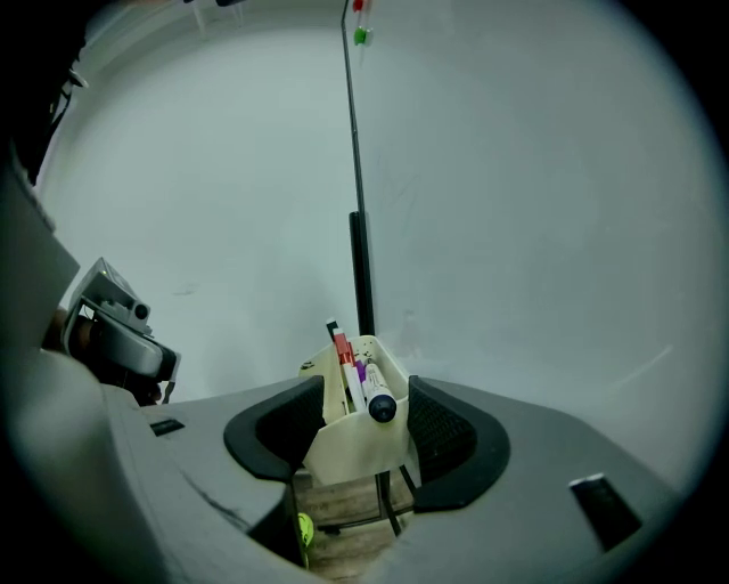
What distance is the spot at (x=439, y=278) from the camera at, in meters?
About 0.079 m.
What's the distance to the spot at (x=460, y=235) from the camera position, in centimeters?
About 6.1 cm.
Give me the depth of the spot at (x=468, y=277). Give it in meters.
About 0.060 m.
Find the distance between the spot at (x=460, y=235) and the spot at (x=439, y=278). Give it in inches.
About 1.0 in.
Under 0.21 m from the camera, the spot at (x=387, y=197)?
Yes.
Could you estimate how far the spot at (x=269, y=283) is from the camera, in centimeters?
About 58.7 cm.
